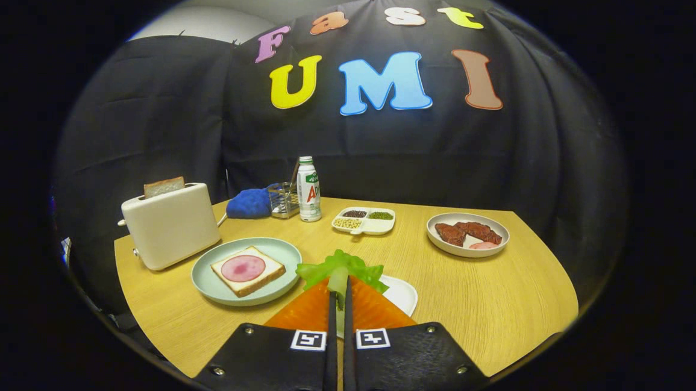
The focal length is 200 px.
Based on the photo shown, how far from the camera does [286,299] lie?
24.1 centimetres

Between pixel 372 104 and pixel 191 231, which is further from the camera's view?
pixel 372 104

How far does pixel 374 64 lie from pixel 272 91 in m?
0.53

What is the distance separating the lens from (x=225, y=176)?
3.653 ft

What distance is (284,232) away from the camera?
0.49m

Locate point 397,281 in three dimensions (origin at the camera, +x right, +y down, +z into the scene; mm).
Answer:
(76, 149, 268)

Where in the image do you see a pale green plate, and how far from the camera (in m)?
(210, 281), 0.245 m

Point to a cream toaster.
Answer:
[169,224]

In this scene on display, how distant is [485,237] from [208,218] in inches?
24.33

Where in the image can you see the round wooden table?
[493, 302]

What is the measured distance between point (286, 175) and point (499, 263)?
0.89 meters

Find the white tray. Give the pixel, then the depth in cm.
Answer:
(401,293), 24.4 cm

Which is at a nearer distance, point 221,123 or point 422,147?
point 422,147

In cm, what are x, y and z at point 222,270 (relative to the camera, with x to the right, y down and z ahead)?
(-21.5, 14.6, 26.4)

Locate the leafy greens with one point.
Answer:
(341, 267)

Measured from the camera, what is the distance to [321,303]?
0.10 metres

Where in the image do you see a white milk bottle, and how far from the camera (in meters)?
(309, 189), 0.538 meters

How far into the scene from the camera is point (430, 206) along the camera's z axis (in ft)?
2.16

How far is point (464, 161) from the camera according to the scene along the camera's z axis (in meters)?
0.59

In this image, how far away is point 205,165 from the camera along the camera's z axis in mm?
970

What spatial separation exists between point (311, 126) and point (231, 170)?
2.107ft

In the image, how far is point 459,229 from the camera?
1.313 ft

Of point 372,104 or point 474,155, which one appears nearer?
point 474,155
